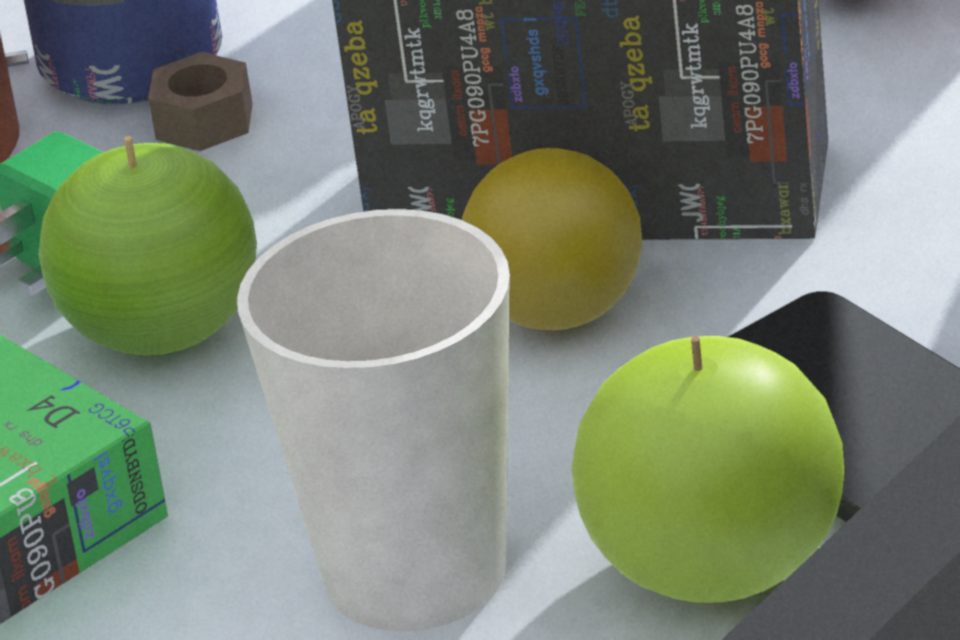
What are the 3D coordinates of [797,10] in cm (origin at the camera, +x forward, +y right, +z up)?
(130.7, 9.8, 9.5)

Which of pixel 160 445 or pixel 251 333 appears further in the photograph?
pixel 160 445

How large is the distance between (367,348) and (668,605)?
114 mm

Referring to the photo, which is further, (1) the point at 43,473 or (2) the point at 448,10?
(2) the point at 448,10

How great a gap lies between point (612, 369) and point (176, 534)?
0.147 meters

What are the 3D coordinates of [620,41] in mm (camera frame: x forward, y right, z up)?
(1323, 44, 87)

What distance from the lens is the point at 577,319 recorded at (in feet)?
4.302

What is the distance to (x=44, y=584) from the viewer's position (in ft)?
4.089

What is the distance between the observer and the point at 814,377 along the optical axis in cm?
128.3

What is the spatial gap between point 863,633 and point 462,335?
1.616 ft

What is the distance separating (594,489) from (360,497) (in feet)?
0.215

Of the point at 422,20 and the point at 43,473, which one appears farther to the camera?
the point at 422,20

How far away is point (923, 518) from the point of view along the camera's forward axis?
69.3cm

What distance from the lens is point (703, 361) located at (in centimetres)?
118.8

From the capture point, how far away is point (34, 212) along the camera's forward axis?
136.8cm

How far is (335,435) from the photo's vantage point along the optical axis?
1170 mm

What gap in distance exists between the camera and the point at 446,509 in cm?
119.0
